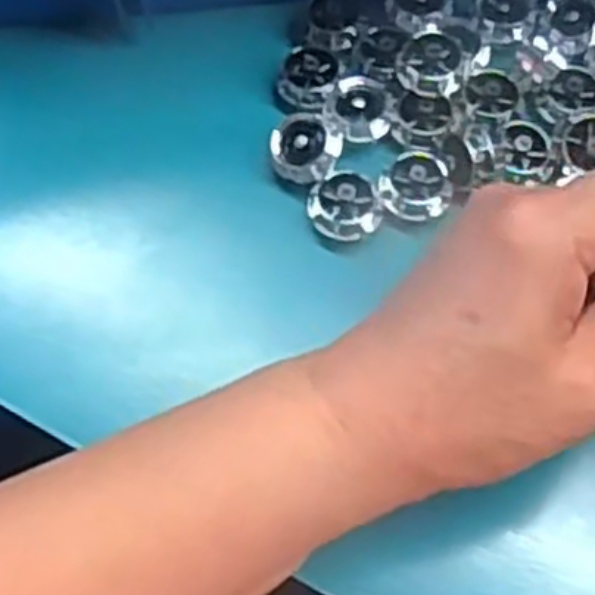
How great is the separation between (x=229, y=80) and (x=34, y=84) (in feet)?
0.254

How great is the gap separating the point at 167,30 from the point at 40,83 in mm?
61

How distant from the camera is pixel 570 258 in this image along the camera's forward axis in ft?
0.885

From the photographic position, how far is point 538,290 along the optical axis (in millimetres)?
267

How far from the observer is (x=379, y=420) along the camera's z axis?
0.904 feet

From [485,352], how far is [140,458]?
3.90 inches

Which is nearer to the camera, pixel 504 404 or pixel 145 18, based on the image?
pixel 504 404

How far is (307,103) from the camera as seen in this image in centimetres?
37.5

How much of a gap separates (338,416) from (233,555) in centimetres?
4.4

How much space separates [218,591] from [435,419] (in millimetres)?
73

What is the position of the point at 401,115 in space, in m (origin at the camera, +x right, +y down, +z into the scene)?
(0.037, -0.064, 0.368)

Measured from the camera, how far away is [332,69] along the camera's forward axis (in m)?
0.380

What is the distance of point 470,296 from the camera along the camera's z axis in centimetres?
27.1

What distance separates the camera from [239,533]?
0.909ft

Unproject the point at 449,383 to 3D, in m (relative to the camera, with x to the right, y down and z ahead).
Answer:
(0.039, 0.022, 0.269)

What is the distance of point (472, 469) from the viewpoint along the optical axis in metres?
0.281

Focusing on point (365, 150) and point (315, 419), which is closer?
point (315, 419)

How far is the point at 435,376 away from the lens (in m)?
0.271

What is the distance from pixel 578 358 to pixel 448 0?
17.4cm

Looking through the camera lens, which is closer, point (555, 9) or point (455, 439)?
point (455, 439)

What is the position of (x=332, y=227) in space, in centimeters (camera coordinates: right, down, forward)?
(1.2, -2.4, 35.3)
